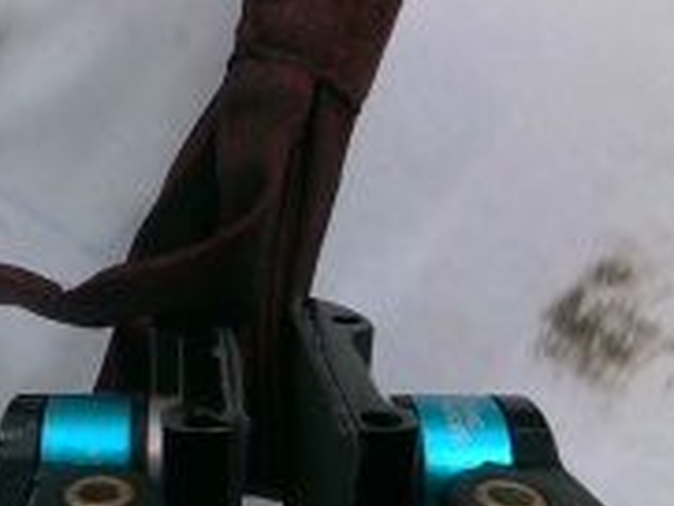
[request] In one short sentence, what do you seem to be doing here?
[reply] I seem to be gripping and handling a piece of fabric over a pale surface.
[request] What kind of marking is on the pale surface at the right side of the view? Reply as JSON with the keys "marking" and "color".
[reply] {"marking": "blurry smudge-like patch", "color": "brownish"}
[request] Between pixel column 299, row 236 and pixel column 154, row 459, which is at greater depth?
[reply] Pixel column 299, row 236
[request] What is the distance between the camera and the bunched strap seen at column 281, row 143? Round it. Don't use digits.
[reply] Four inches
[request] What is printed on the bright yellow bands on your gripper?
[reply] The bands are bright blue, not yellow.
[request] distance from pixel column 106, row 109 to pixel column 333, row 351? Round it. Don't use digits.
[reply] Three inches
[request] Quick one: depth of pixel column 262, row 83? Round it. Don't use digits.
[reply] Four inches
